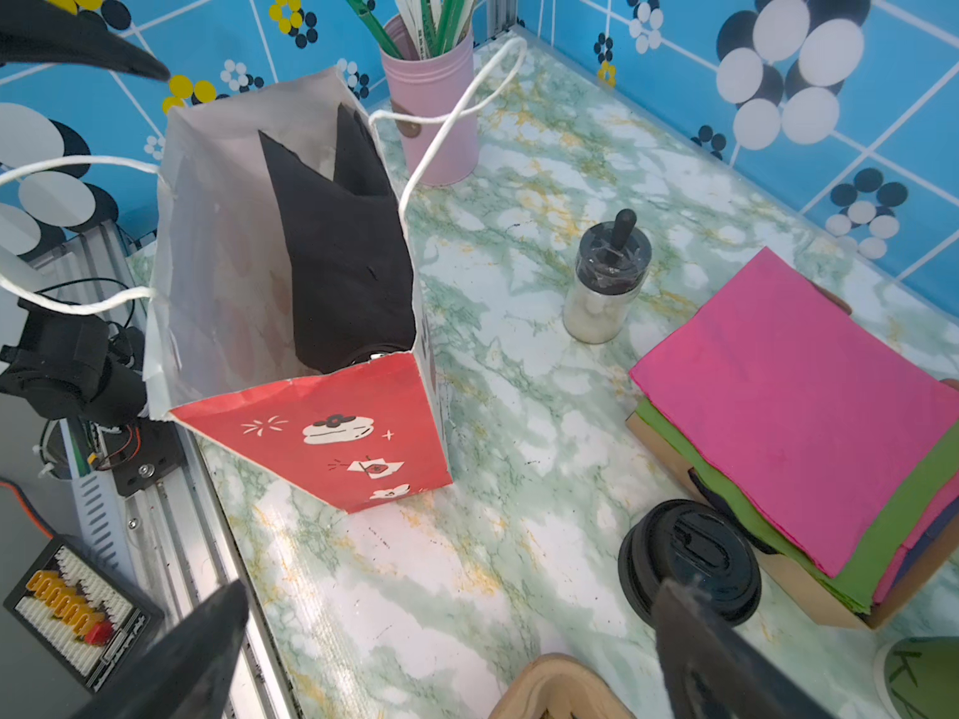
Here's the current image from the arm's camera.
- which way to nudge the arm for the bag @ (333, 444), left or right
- Left.
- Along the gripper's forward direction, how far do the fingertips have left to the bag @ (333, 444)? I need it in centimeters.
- 14.2 centimetres.
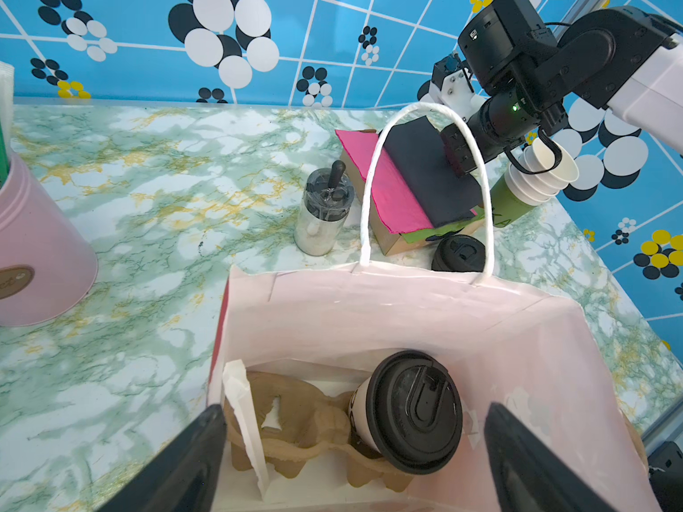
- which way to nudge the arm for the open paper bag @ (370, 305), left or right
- Right.
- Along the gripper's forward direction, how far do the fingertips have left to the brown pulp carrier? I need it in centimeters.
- 15.1 centimetres.
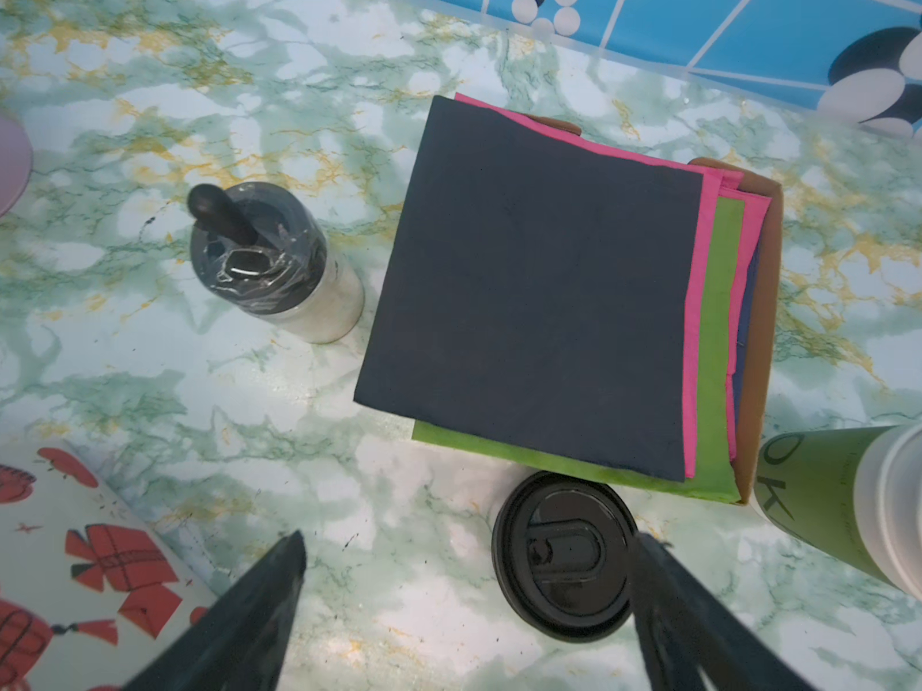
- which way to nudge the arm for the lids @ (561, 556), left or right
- Right.
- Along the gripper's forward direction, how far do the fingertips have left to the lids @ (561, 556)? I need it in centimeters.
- 8.2 centimetres.
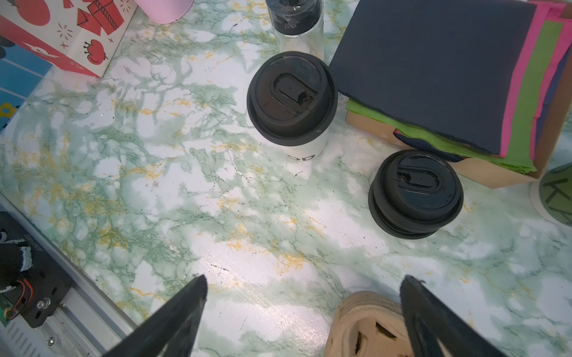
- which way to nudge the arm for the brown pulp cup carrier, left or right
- Right.
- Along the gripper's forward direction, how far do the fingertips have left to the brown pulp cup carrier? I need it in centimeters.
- 5.3 centimetres.
